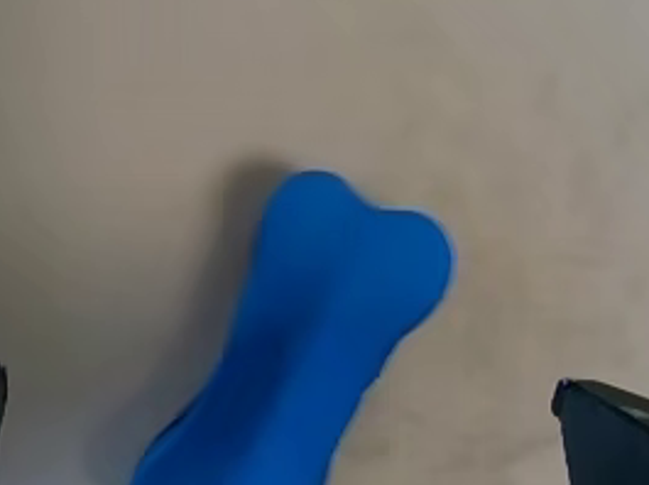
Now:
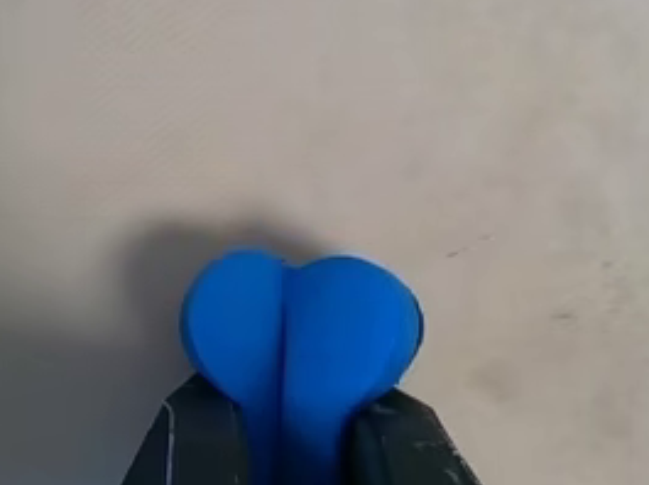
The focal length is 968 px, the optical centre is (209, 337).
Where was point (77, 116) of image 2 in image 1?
[24, 148]
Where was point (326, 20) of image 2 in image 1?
[194, 69]
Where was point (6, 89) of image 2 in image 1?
out of view
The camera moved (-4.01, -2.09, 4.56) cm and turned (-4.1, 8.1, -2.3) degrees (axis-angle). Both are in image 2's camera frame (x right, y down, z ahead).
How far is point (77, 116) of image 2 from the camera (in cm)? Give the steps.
Match in image 1: (24, 148)
Lens distortion: small
Without the rotation = (24, 148) rotated by (4.1, -8.1, 2.3) degrees = (-118, 56)
Parallax in x = -118 - 77 = -195 px
Pixels from centre = -118 - 209 = -327 px
Depth = (focal length * move right - pixels from centre * move ahead) / parallax = (968 * (-4.01) - (-327) * 4.56) / (-195) = (-3881.68 - (-1491.12)) / (-195) = -2390.56 / (-195) = 12.3 cm
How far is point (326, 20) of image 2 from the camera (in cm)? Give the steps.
Match in image 1: (194, 69)
Lens distortion: small
Without the rotation = (194, 69) rotated by (4.1, -8.1, 2.3) degrees = (67, -14)
Parallax in x = 67 - 326 = -259 px
Pixels from centre = 67 - 209 = -142 px
Depth = (focal length * move right - pixels from centre * move ahead) / parallax = (968 * (-4.01) - (-142) * 4.56) / (-259) = (-3881.68 - (-647.52)) / (-259) = -3234.16 / (-259) = 12.5 cm
